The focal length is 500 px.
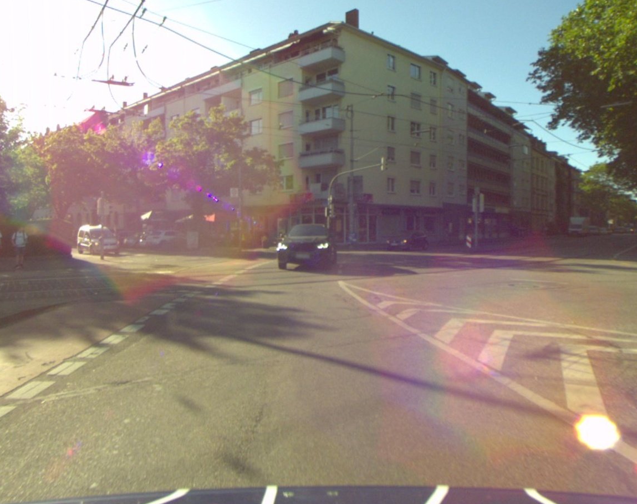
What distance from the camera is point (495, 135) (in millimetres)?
67751

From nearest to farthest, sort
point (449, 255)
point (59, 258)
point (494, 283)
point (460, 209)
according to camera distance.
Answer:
point (494, 283) → point (449, 255) → point (59, 258) → point (460, 209)

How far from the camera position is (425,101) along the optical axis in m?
48.2

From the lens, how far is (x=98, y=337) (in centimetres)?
735

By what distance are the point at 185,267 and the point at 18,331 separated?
12.5 m

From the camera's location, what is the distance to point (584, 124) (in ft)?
127

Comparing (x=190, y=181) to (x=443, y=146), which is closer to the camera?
(x=190, y=181)

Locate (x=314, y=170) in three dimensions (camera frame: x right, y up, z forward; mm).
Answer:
(-534, 6882, 42226)

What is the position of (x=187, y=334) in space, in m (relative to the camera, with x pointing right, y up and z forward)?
(-1.99, -1.24, 7.48)

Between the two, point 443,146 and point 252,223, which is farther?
point 443,146

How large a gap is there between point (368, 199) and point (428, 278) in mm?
31626

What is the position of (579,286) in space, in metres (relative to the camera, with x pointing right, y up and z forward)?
(4.85, -0.63, 10.02)

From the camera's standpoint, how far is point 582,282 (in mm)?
10519

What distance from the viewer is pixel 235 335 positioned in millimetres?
7509

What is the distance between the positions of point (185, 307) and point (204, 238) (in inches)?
1115

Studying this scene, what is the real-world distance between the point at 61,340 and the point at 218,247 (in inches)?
1251

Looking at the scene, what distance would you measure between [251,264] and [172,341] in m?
14.9

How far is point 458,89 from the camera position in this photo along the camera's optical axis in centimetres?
5415

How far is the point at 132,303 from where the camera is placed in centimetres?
1041

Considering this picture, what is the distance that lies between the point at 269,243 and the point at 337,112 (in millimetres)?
11372

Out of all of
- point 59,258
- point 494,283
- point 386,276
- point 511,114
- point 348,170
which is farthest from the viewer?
point 511,114

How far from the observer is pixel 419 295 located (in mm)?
8935
